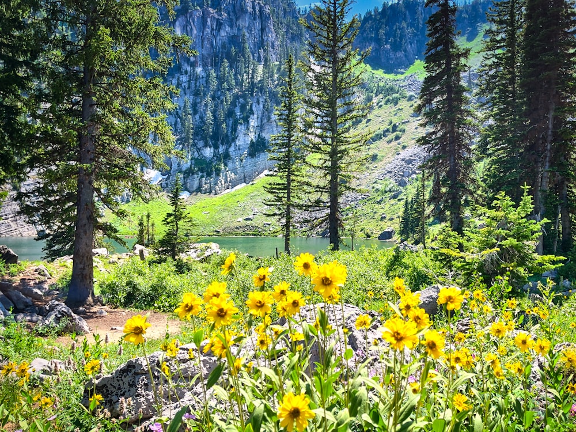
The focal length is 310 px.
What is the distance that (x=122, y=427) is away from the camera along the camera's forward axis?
117 inches

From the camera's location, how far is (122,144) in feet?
36.2

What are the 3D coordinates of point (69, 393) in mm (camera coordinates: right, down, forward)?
(-2167, 1766, 3076)

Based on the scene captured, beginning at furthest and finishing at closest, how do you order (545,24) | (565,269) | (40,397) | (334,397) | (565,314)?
(545,24)
(565,269)
(565,314)
(40,397)
(334,397)

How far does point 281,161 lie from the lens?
76.2ft

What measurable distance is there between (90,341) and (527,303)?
899cm

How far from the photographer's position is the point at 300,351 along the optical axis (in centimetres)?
217

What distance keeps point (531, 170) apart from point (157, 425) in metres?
22.4

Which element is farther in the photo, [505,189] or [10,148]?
[505,189]

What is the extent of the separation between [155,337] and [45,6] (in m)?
11.0

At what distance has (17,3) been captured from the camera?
31.1ft

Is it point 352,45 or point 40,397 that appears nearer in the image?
point 40,397

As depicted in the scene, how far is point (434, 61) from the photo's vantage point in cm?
1669

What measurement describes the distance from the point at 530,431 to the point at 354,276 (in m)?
8.02

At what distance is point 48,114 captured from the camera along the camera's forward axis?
29.8 ft

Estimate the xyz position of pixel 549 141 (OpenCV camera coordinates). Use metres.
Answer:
(14.13, -4.01, 16.75)

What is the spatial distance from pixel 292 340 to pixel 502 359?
1858 millimetres

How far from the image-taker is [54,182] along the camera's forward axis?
407 inches

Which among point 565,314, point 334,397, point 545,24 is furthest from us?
point 545,24

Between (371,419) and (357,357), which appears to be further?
(357,357)

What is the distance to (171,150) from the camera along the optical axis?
11.4 meters

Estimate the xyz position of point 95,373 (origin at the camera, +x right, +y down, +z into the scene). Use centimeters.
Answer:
(-184, 150, 295)

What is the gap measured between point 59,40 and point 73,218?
18.7 feet
